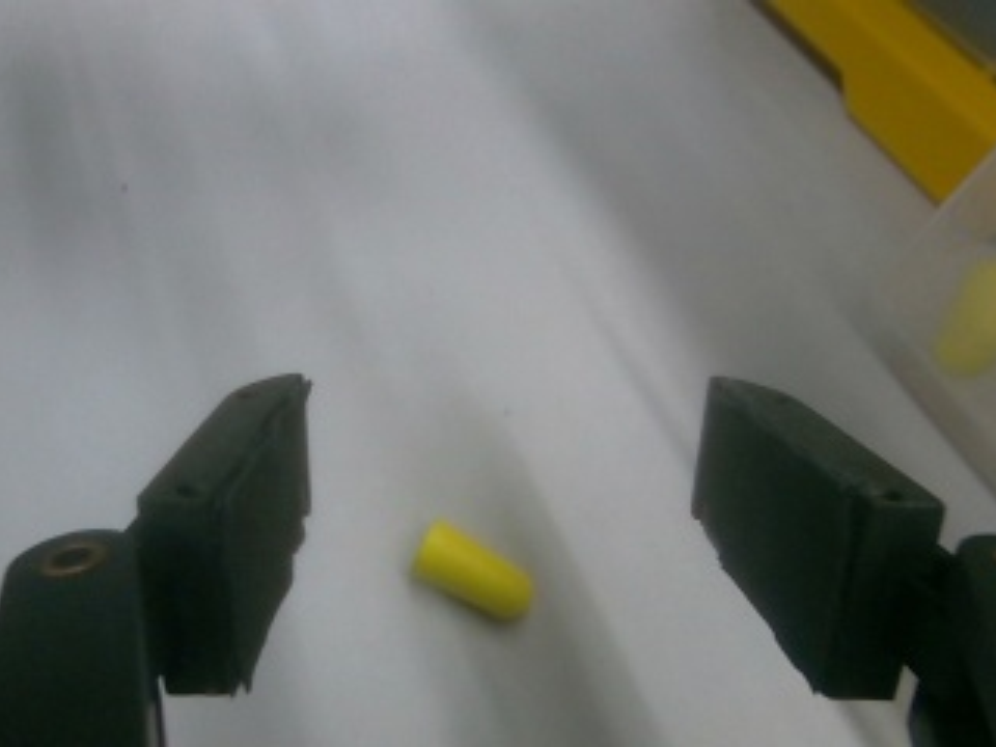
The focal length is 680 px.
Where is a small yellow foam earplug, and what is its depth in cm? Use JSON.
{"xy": [459, 564], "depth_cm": 13.3}
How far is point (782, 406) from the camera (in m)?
0.09
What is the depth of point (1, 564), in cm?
14.5
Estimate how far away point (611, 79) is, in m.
0.21
